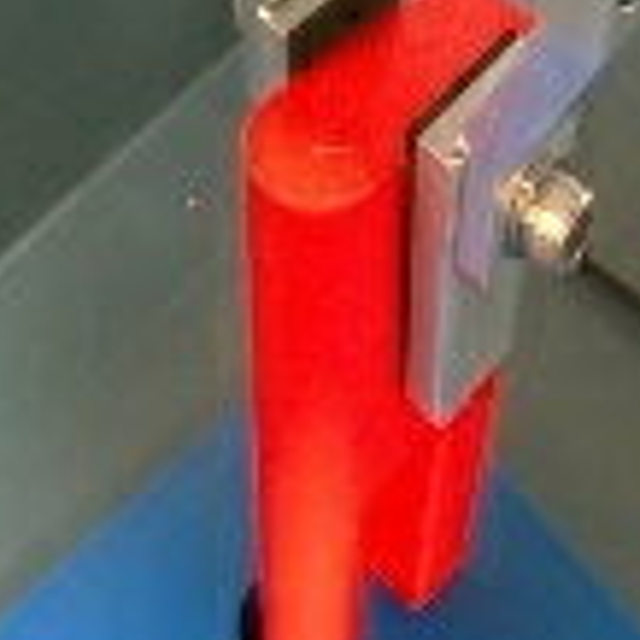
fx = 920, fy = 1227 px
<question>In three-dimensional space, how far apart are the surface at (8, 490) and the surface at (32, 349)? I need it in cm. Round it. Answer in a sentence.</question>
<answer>The surface at (8, 490) and the surface at (32, 349) are 4 cm apart.</answer>
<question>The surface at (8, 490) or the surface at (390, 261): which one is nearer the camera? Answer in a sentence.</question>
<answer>Between the surface at (390, 261) and the surface at (8, 490), the nearer to the camera turns out to be the surface at (390, 261).</answer>
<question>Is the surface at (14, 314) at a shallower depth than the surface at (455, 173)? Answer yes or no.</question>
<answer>No</answer>
